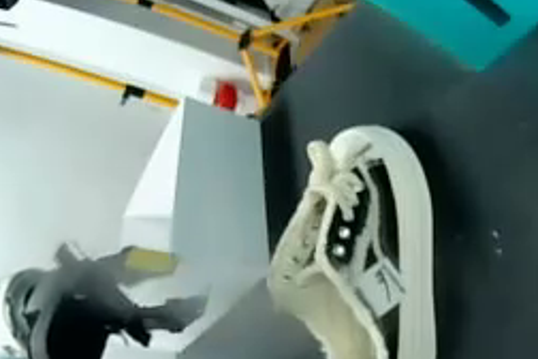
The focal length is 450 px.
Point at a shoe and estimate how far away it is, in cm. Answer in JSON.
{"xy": [351, 270], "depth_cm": 33.5}
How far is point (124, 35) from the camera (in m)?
2.08
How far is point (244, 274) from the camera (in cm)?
60.3
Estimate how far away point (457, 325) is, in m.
0.33
